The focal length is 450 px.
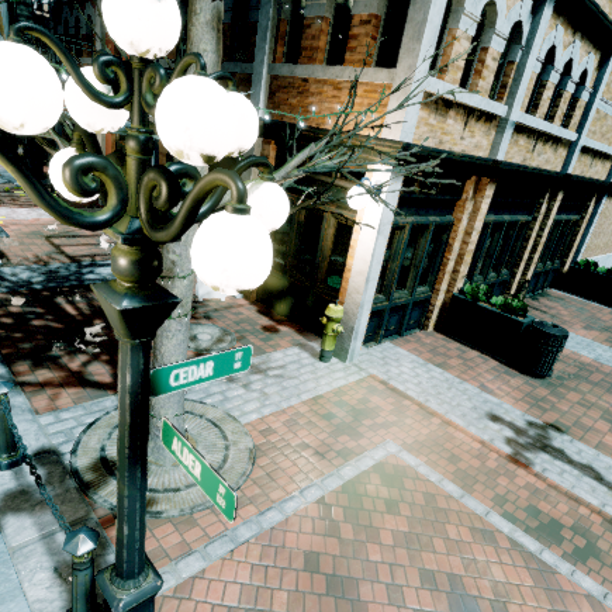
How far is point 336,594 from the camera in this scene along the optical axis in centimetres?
354

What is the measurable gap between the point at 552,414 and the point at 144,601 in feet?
21.4

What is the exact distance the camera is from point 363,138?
623 centimetres

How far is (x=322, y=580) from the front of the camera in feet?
11.9

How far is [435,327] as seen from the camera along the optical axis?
372 inches

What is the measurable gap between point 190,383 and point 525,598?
3.62 m

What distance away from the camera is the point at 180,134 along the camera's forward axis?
1299 mm

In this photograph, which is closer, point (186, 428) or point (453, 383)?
point (186, 428)

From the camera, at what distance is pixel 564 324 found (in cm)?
1140

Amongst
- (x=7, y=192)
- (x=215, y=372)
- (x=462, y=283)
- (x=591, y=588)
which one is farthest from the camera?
(x=7, y=192)

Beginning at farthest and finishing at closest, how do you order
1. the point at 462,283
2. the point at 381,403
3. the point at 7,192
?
the point at 7,192 → the point at 462,283 → the point at 381,403

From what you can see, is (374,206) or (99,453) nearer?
(99,453)

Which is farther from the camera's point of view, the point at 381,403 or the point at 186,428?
the point at 381,403

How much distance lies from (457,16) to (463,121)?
1.48 meters

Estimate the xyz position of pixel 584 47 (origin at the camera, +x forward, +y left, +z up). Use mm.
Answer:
(9301, -5505, 5093)

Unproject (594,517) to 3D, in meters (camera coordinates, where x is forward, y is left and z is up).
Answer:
(4.96, -3.18, -2.35)

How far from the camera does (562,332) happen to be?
7784mm

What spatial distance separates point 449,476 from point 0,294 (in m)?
7.52

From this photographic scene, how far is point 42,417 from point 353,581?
3662mm

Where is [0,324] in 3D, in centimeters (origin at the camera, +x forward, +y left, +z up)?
(660, 456, -29)

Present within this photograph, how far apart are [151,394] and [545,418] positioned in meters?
6.51

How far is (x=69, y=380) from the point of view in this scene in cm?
559

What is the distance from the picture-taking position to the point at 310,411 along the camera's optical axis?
589 centimetres
